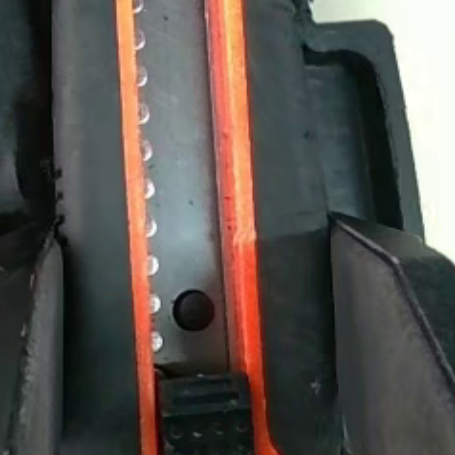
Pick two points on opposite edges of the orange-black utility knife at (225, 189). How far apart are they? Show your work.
True size ≈ 3.7 cm
Opposite edges: (59, 188), (321, 191)
Apparent size = √((321 - 59)² + (191 - 188)²) = 262 px
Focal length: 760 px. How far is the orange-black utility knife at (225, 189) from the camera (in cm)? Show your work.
Depth = focal length · true size / apparent size = 760 · 3.7 / 262 = 10.7 cm
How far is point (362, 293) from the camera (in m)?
0.094
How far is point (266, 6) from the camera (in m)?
0.103
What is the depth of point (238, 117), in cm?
10.3
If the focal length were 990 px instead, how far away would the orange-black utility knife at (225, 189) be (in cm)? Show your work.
Depth = focal length · true size / apparent size = 990 · 3.7 / 262 = 14.0 cm
